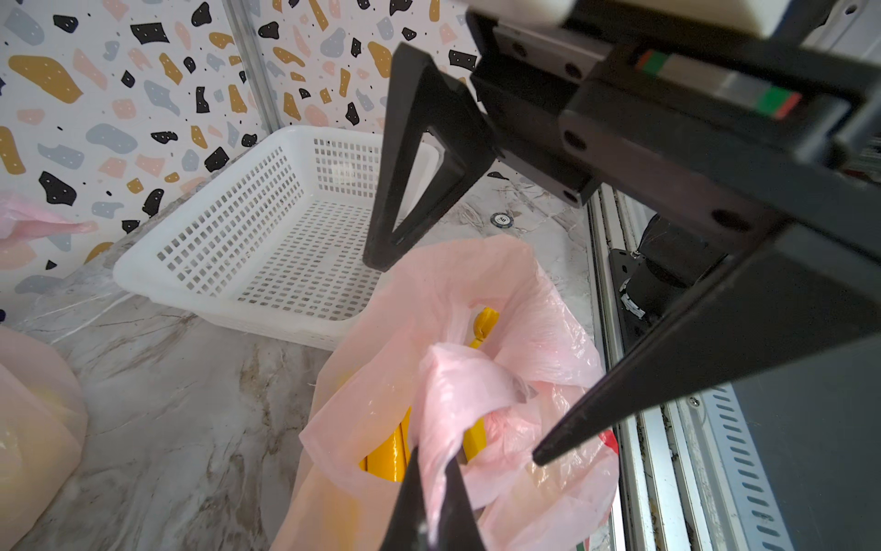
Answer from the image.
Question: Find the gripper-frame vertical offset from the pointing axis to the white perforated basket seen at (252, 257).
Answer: 2.9in down

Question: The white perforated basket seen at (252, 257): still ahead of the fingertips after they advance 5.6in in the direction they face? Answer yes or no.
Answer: yes

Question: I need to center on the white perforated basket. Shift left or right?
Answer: left

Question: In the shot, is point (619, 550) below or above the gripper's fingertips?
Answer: below

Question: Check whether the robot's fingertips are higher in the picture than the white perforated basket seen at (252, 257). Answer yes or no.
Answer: no

